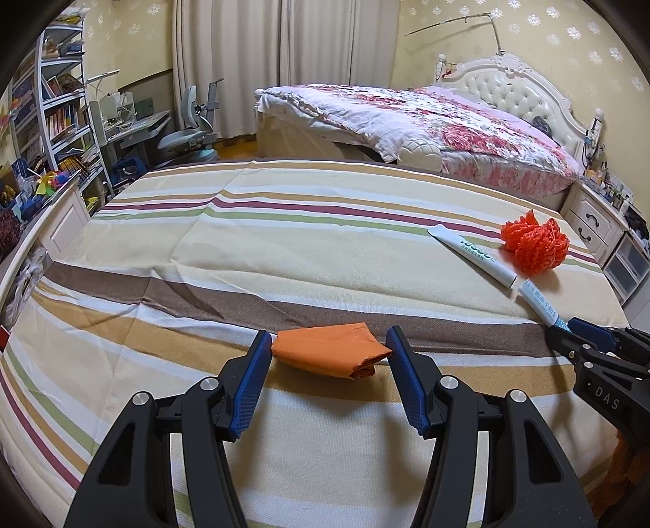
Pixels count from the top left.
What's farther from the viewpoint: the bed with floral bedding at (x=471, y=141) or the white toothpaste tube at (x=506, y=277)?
The bed with floral bedding is the more distant one.
